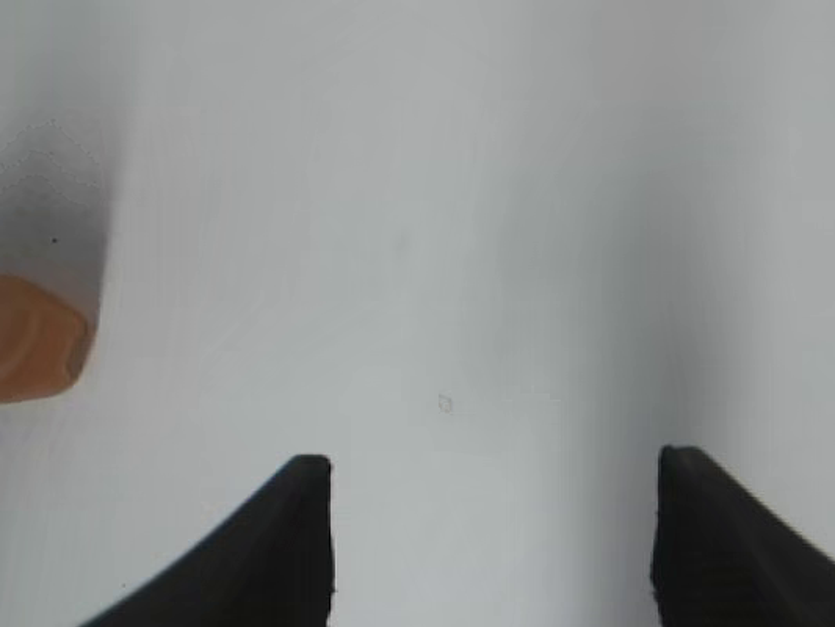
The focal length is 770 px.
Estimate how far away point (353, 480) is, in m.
0.352
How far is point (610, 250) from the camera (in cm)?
35.7
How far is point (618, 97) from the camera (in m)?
0.361
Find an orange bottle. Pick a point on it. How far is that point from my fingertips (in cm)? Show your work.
Where the fingertips would meet: pixel (498, 509), depth ≈ 12.1 cm
Orange bottle: pixel (43, 336), depth ≈ 32.8 cm
Ahead = object depth − fingertip depth = 32.8 − 12.1 = 20.7 cm
Right of the fingertips ≈ -19.5 cm
Down from the fingertips ≈ -3.0 cm
Distance = √(ahead² + right² + down²) = √(20.7² + (-19.5)² + (-3.0)²) = 28.6 cm
